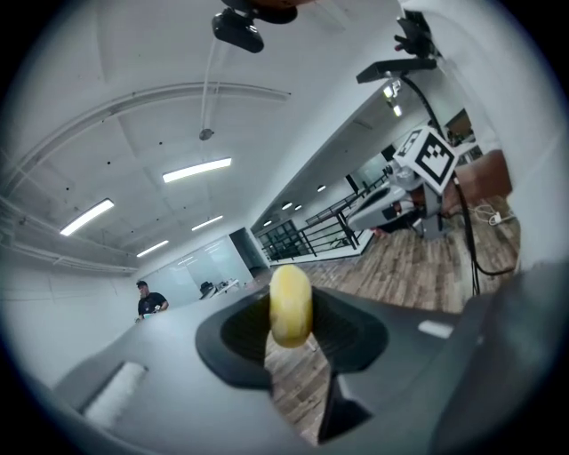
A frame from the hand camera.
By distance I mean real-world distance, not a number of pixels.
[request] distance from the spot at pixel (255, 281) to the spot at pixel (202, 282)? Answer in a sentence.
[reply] The straight-line distance between the spot at pixel (255, 281) and the spot at pixel (202, 282) is 2177 mm.
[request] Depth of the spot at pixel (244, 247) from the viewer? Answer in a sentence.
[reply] Looking through the camera, the spot at pixel (244, 247) is about 6701 mm away.
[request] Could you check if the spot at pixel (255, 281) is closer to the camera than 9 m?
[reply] yes
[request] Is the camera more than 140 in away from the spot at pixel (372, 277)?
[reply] no
